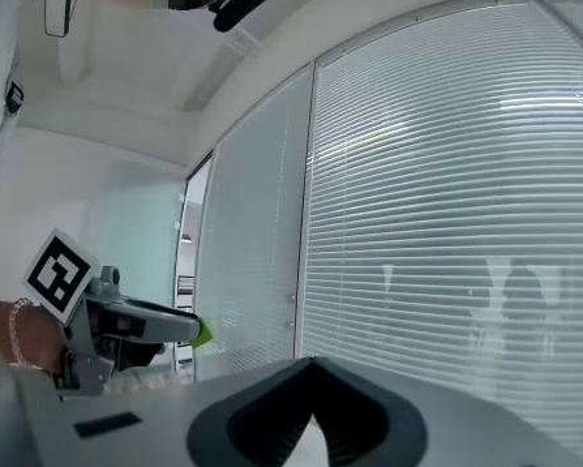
From the lens, pixel column 338, row 241 is about 60.7 cm away.
From the viewpoint of this photo, pixel column 408, row 210 is 46.3 cm away.
Measured from the camera, pixel column 361, row 361 is 45.6 cm away.
Measured from the camera, pixel column 202, row 120 is 245.6 cm away.
Pixel column 223, row 315 is at a depth of 107.1 cm.
The depth of pixel column 466, row 316 is 30.5 cm.
